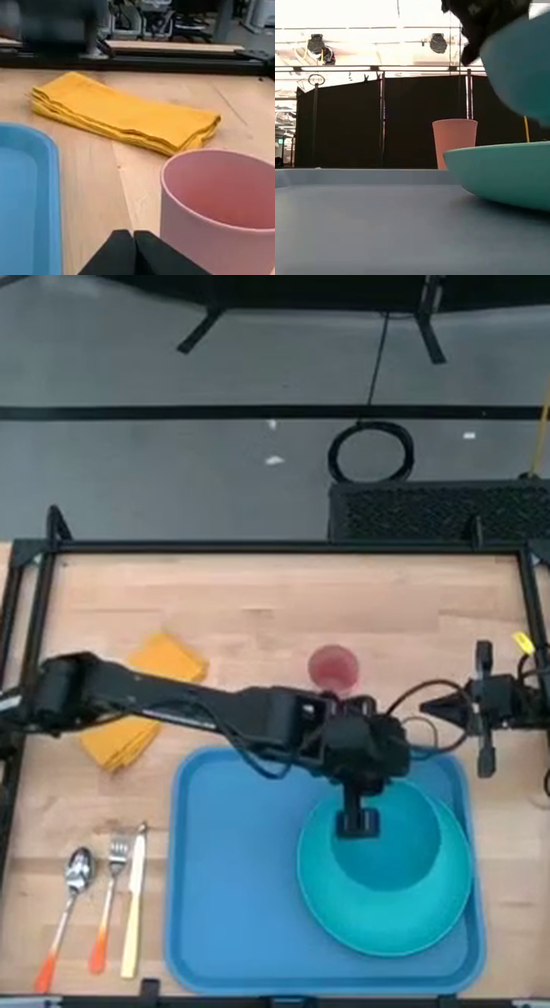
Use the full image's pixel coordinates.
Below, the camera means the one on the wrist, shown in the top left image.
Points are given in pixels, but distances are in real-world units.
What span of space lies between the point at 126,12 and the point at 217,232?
2243 millimetres

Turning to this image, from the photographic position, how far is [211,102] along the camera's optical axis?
64.4cm

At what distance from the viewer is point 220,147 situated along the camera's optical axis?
0.518 m

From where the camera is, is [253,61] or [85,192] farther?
[253,61]

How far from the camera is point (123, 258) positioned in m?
0.083

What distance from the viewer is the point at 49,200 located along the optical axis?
1.161 feet

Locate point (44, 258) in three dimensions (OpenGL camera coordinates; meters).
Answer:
(-0.068, -0.089, -0.301)

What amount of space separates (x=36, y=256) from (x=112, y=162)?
0.559 feet

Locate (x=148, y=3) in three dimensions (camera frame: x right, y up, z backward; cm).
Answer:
(4.8, 67.8, -226.8)

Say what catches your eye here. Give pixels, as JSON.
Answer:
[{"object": "pink cup", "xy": [232, 217]}]

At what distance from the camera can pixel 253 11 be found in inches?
153.54

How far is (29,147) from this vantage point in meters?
0.450

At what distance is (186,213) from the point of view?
22.1 centimetres

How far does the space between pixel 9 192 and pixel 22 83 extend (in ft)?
0.922

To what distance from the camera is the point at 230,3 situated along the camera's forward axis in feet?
8.605

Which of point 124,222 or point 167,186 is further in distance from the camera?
point 124,222

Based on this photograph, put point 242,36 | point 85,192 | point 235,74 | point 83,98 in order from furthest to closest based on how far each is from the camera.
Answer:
1. point 242,36
2. point 235,74
3. point 83,98
4. point 85,192

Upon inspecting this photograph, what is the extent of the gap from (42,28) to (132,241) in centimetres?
8.4
